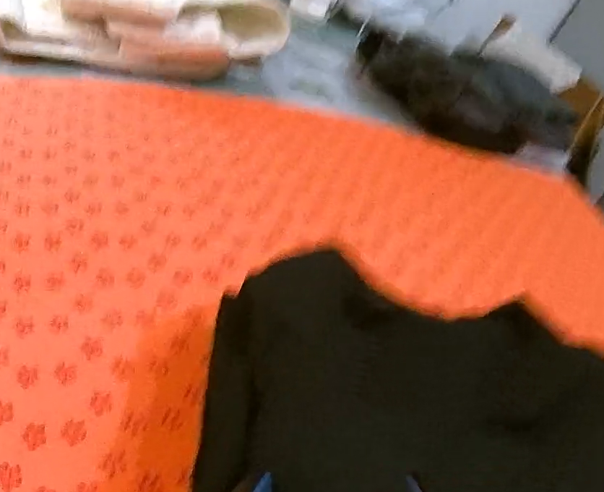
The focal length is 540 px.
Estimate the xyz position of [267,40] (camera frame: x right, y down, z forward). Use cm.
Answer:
(-3.5, -19.8, 49.5)

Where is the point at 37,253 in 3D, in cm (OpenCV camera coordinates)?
(-14.4, -0.1, 27.2)

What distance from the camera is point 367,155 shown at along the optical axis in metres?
0.516

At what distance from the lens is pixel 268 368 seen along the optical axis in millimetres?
183

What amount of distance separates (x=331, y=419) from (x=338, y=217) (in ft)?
0.859

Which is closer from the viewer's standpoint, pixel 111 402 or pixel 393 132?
pixel 111 402

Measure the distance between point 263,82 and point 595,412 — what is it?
0.460 metres

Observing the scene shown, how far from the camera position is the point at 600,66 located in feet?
4.575

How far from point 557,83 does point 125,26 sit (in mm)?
1173

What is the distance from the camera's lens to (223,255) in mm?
330

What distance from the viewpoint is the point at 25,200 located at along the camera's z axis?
0.297 meters

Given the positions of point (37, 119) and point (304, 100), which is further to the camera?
point (304, 100)

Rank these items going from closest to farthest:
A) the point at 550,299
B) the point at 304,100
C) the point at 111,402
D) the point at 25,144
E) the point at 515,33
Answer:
the point at 111,402 < the point at 25,144 < the point at 550,299 < the point at 304,100 < the point at 515,33

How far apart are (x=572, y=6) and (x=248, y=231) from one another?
1.610m

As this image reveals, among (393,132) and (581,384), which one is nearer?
(581,384)

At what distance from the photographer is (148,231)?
1.060 ft

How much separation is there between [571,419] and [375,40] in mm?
622

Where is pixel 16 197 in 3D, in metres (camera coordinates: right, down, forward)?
(-0.171, -0.036, 0.295)

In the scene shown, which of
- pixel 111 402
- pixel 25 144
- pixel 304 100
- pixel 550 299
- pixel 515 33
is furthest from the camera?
pixel 515 33

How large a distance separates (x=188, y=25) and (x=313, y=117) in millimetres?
160

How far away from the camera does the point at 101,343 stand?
247 millimetres

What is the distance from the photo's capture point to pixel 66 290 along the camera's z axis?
26.2cm

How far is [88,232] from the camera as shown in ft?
0.981
